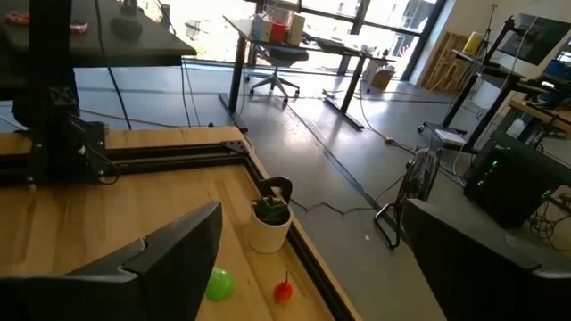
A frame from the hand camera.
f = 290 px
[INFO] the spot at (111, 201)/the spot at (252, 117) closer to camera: The spot at (111, 201)
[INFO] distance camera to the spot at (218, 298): 0.44 m
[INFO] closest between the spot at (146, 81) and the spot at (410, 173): The spot at (410, 173)
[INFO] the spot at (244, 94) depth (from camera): 3.27 m
